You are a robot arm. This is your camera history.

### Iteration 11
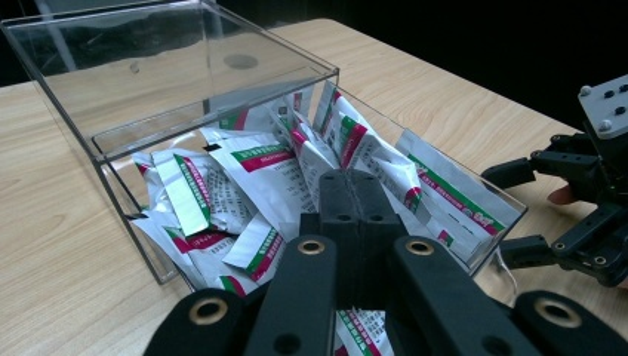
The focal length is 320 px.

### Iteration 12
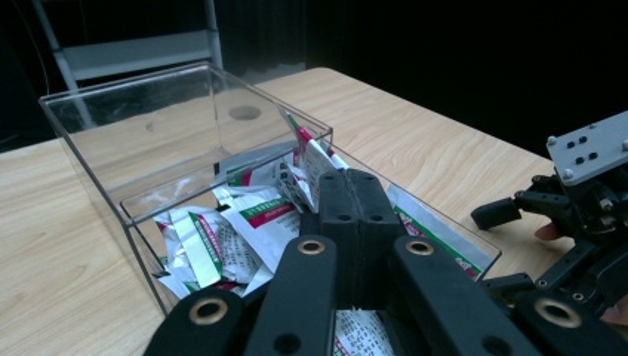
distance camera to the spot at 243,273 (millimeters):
176
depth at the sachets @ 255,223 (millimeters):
184

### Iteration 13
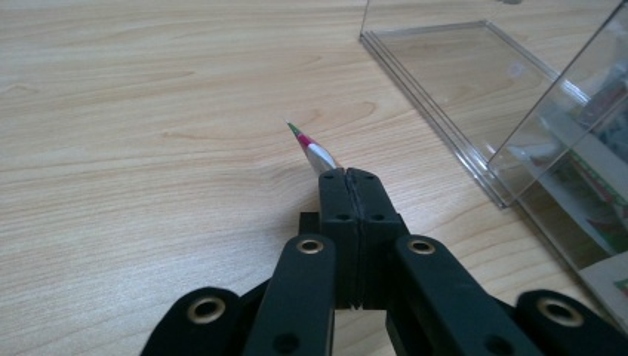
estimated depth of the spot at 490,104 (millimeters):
246
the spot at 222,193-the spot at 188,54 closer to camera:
spot at 222,193

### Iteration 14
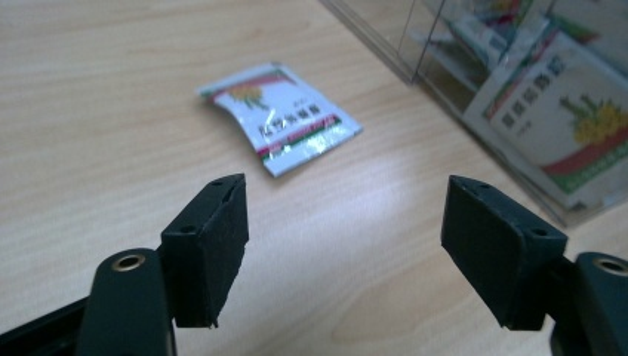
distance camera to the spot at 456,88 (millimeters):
205
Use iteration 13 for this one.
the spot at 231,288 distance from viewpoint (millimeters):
140
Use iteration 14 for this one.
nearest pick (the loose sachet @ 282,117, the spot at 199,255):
spot at 199,255
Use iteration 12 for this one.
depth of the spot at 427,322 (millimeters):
55
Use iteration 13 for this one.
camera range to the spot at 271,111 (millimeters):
212
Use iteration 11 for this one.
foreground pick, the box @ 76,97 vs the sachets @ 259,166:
sachets
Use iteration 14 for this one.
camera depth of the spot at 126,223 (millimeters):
150
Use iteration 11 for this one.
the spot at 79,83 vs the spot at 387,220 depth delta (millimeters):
192
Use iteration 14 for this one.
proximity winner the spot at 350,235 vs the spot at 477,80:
spot at 350,235
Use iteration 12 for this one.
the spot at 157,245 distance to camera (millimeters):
192
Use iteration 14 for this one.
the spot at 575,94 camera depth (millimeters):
147
